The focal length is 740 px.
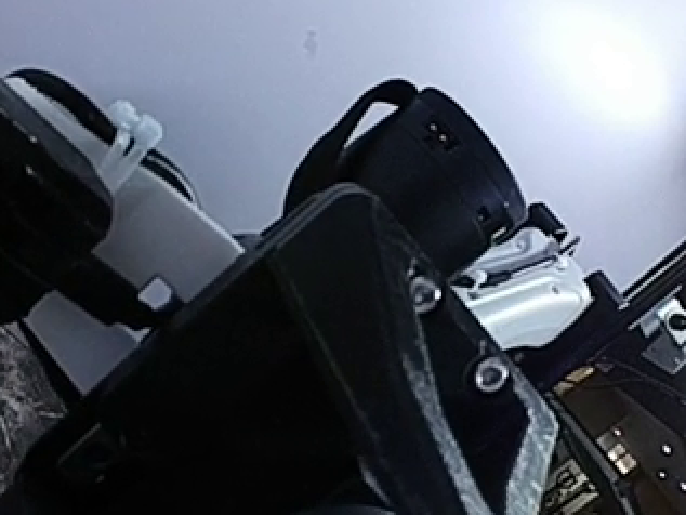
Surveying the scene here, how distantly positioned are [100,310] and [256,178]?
590 mm

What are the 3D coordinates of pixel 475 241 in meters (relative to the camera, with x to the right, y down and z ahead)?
(0.041, -0.005, 0.229)

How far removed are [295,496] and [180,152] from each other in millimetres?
586

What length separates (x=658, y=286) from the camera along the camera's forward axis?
3.021 ft

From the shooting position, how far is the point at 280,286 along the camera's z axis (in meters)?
0.13

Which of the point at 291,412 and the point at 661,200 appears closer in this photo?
the point at 291,412

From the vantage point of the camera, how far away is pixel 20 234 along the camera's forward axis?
12.8 centimetres

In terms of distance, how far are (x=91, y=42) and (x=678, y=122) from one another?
66.5 cm

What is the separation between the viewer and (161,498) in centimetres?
15.7

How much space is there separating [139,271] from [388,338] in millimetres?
72

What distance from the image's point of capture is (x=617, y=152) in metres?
0.83

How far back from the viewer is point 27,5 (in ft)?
1.99

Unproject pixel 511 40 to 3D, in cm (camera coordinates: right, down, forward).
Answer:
(17.6, -22.6, 73.9)

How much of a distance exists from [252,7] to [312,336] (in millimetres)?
604

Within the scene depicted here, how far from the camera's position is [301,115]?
719 millimetres

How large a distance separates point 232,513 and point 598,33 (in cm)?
73.6

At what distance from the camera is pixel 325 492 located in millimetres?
157

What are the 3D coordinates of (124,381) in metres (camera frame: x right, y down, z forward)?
(-0.044, 0.025, 0.144)

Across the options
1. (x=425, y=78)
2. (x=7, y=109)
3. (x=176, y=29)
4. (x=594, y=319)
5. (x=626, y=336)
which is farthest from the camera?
(x=626, y=336)

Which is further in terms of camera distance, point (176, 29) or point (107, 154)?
point (176, 29)

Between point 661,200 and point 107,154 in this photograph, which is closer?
point 107,154

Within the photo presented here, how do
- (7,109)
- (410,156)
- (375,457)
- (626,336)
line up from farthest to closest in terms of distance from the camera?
(626,336)
(410,156)
(7,109)
(375,457)

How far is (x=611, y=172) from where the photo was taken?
83.7 centimetres
